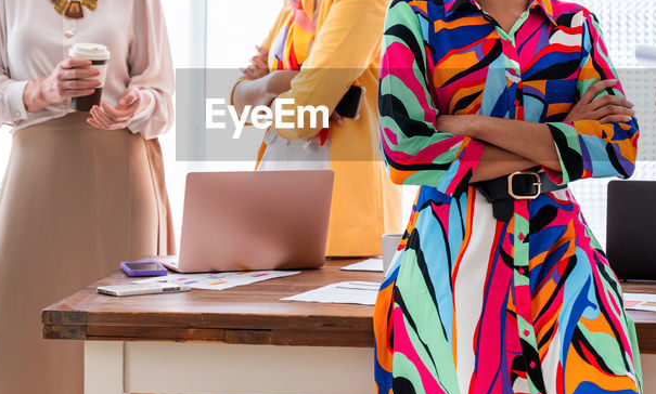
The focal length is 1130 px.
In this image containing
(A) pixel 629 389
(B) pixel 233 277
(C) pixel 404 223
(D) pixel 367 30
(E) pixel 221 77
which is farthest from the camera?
(E) pixel 221 77

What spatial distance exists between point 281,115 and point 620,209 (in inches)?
39.4

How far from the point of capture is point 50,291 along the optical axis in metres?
3.02

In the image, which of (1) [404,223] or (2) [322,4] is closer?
(2) [322,4]

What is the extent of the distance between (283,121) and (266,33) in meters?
1.77

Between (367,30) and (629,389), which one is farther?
(367,30)

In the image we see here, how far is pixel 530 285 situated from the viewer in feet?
6.06

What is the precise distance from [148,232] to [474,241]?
4.53ft

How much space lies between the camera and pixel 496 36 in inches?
76.3

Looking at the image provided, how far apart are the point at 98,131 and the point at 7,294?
1.58 ft

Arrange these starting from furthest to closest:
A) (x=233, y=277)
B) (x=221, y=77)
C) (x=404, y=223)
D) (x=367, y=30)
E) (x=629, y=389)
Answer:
(x=221, y=77) > (x=404, y=223) > (x=367, y=30) > (x=233, y=277) > (x=629, y=389)

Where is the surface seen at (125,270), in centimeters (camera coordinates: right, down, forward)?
(-41, 15, 233)

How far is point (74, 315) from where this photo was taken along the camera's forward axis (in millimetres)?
1986

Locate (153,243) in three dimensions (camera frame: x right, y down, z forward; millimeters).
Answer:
(-466, 122, 3081)

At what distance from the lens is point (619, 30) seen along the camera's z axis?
4.31 metres

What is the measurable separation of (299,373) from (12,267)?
1287mm

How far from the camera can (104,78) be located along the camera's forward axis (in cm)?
295

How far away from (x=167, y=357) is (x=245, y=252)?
405mm

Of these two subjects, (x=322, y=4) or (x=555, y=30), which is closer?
(x=555, y=30)

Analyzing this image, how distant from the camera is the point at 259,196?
2.29m

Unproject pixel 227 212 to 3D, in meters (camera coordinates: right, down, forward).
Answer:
(-0.20, 0.03, 2.30)

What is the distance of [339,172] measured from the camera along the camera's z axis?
2.87 m

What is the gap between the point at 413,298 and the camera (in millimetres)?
1867
